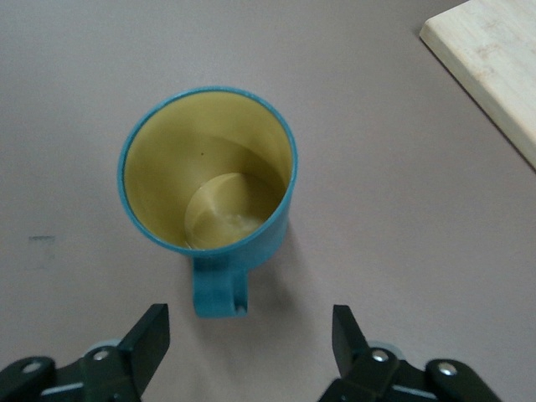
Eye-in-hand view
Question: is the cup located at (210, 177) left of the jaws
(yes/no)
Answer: Yes

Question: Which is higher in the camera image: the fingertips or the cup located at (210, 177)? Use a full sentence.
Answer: The cup located at (210, 177) is higher in the camera image.

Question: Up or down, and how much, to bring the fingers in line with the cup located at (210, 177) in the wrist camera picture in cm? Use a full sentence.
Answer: In the end effector frame, the vertical misalignment between the approach axis and the cup located at (210, 177) is 8 centimeters up.

